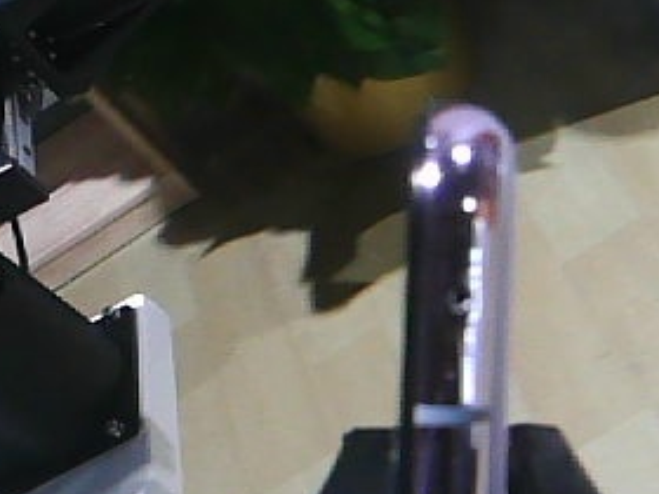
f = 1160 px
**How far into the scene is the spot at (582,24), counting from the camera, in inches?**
Somewhere near 68.3 inches.

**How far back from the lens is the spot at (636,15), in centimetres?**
Around 168.0 centimetres.

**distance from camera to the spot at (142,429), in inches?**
Roughly 21.6 inches from the viewpoint.

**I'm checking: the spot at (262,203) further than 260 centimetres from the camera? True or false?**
false

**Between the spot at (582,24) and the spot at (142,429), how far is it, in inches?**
52.9 inches or so.

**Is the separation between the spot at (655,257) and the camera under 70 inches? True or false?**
true

